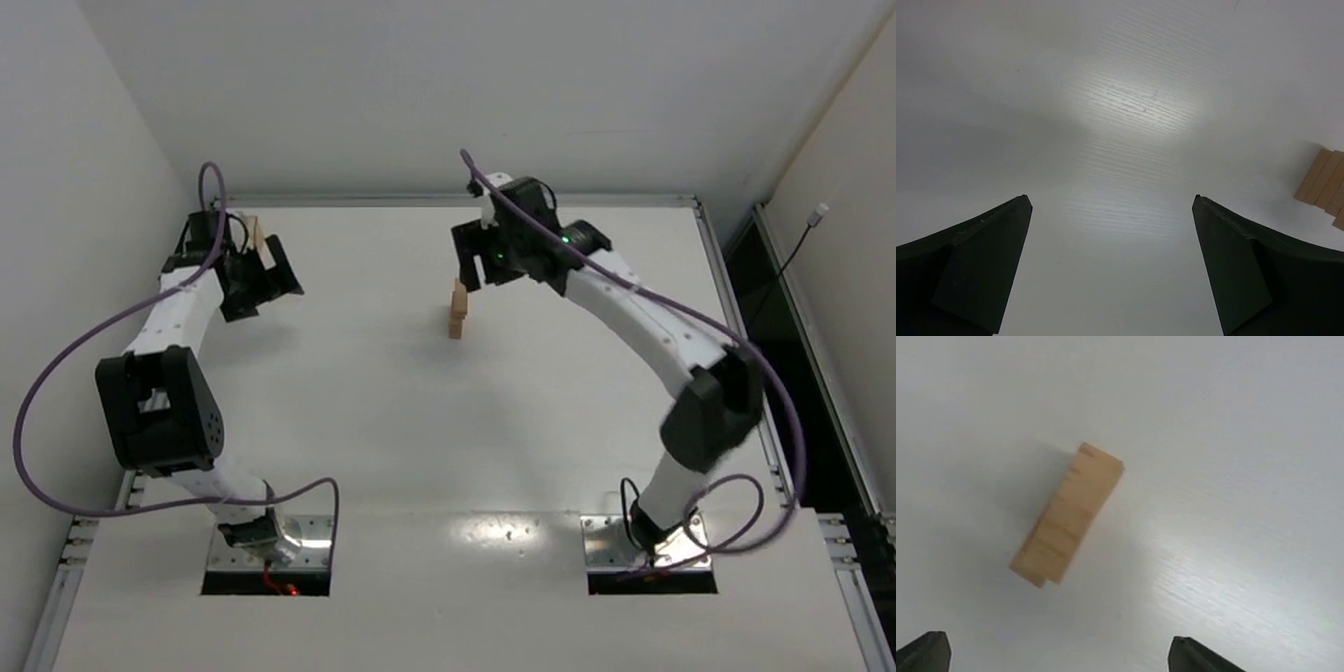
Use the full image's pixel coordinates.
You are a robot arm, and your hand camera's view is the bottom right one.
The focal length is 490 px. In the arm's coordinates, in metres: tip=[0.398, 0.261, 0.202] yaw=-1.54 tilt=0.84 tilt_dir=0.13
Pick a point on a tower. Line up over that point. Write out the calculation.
Tower: pixel (1066, 515)
Spot straight below the gripper: (1089, 600)
Offset right in the image ≈ -0.009 m
Offset up in the image ≈ 0.055 m
Image right, in the arm's axes = (cos(yaw), sin(yaw)) = (cos(-1.54), sin(-1.54)) = (0.031, -1.000)
Image up, in the arm's axes = (-sin(yaw), cos(yaw)) = (1.000, 0.031)
Move = offset right × image right + offset up × image up = -0.009 × (0.031, -1.000) + 0.055 × (1.000, 0.031) = (0.055, 0.011) m
Target = tip + move = (0.398, 0.261) + (0.055, 0.011) = (0.453, 0.272) m
Length of the move = √(0.055² + 0.011²) = 0.056 m
Already lined up (within 0.02 m)? 0.056 ≥ 0.02, so no
